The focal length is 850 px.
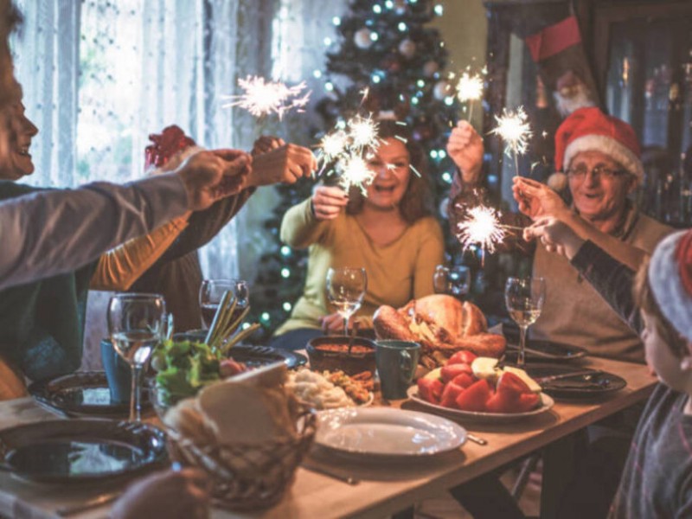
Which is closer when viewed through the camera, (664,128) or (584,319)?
(584,319)

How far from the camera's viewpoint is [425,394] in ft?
5.67

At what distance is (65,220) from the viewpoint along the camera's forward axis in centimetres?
133

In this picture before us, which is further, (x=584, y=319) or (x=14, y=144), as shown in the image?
(x=584, y=319)

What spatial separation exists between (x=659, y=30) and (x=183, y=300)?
2860mm

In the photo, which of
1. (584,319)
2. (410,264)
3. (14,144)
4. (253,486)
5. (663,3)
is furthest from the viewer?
(663,3)

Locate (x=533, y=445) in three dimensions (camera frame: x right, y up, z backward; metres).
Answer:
(0.35, -0.35, -1.60)

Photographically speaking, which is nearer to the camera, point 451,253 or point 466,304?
point 466,304

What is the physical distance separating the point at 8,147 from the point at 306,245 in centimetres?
152

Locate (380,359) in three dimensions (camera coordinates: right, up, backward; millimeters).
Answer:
(72, -212, -1794)

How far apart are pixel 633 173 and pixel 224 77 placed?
7.63ft

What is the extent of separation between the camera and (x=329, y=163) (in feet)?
14.8

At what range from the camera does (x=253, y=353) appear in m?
2.01

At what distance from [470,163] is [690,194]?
6.02 feet

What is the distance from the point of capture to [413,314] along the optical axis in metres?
2.20

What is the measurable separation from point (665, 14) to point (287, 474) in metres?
3.84

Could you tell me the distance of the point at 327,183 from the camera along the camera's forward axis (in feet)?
15.4

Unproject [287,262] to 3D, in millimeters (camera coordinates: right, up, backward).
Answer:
(-331, -17, -4805)

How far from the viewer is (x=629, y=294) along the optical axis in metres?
1.82

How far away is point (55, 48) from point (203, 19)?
105cm

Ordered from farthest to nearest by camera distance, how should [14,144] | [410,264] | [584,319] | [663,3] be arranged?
[663,3] > [410,264] > [584,319] > [14,144]

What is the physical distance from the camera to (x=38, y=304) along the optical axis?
2.16 metres

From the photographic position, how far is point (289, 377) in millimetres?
1733
